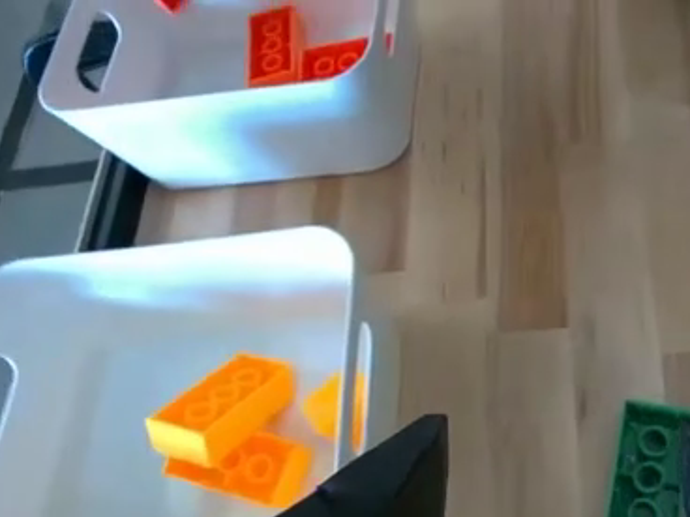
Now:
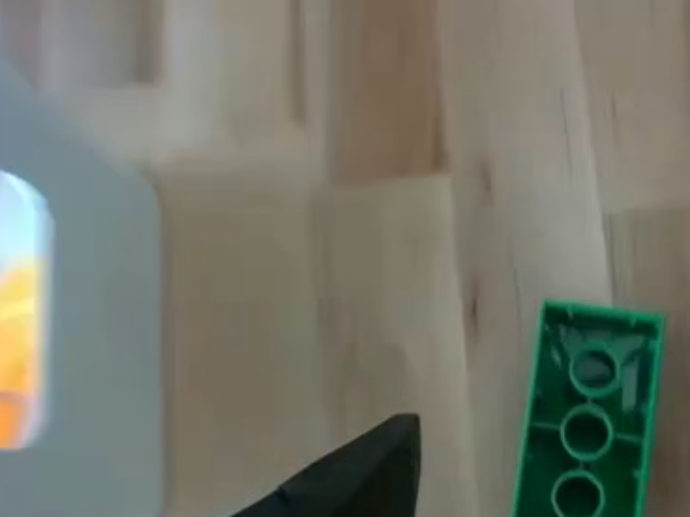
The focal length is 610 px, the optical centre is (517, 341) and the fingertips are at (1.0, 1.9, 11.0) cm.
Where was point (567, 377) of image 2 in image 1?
[638, 445]
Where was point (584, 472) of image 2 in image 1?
[647, 499]
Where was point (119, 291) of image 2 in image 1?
[389, 390]
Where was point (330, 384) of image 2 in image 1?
[494, 452]
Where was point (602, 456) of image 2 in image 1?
[658, 490]
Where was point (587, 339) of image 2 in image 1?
[650, 424]
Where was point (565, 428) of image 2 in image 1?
[636, 474]
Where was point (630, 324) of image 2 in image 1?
[676, 416]
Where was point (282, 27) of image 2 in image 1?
[474, 240]
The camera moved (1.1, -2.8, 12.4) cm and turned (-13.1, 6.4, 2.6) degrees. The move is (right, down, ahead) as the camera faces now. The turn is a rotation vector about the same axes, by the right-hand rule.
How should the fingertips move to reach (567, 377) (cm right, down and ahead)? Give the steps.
In image 1: (638, 445)
Lens distortion: small
Without the rotation = (638, 445) rotated by (13.1, -6.4, -2.6) degrees = (569, 300)
Disparity in y = 300 − 377 = -77 px
Pixels from centre = 300 − 341 = -41 px
Depth = (focal length × move down − pixels from centre × move ahead) ÷ disparity = (610 × (-2.8) − (-41) × 12.4) ÷ (-77) = (-1708 − (-508.4)) ÷ (-77) = -1199.6 ÷ (-77) = 15.6 cm
Right of the camera = (x − centre x) × depth ÷ focal length = (567 − 517) × 15.6 ÷ 610 = 1.3 cm
Down from the camera = (y − centre y) × depth ÷ focal length = (377 − 341) × 15.6 ÷ 610 = 0.9 cm
From the fingertips = (right, down, depth) − fingertips = (1.3, 0.9, 15.6) − (1.0, 1.9, 11.0) = (0.3, -1.0, 4.6) cm
Would the fingertips close on that exact spot? no
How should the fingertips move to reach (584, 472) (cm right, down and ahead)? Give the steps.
In image 1: (647, 499)
Lens distortion: small
Without the rotation = (647, 499) rotated by (13.1, -6.4, -2.6) degrees = (578, 350)
Disparity in y = 350 − 472 = -122 px
Pixels from centre = 350 − 341 = 9 px
Depth = (focal length × move down − pixels from centre × move ahead) ÷ disparity = (610 × (-2.8) − 9 × 12.4) ÷ (-122) = (-1708 − 111.6) ÷ (-122) = -1819.6 ÷ (-122) = 14.9 cm
Right of the camera = (x − centre x) × depth ÷ focal length = (584 − 517) × 14.9 ÷ 610 = 1.6 cm
Down from the camera = (y − centre y) × depth ÷ focal length = (472 − 341) × 14.9 ÷ 610 = 3.2 cm
From the fingertips = (right, down, depth) − fingertips = (1.6, 3.2, 14.9) − (1.0, 1.9, 11.0) = (0.6, 1.3, 3.9) cm
Would the fingertips close on that exact spot? no
